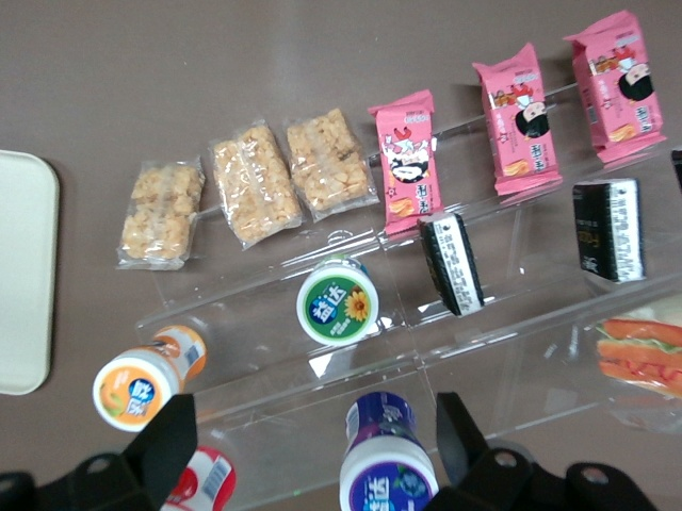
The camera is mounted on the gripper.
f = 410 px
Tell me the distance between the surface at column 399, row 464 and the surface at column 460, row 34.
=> ~0.400 m
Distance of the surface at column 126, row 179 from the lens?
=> ~0.437 m
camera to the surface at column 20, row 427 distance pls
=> ~0.469 m
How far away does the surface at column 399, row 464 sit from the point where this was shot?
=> ~0.220 m
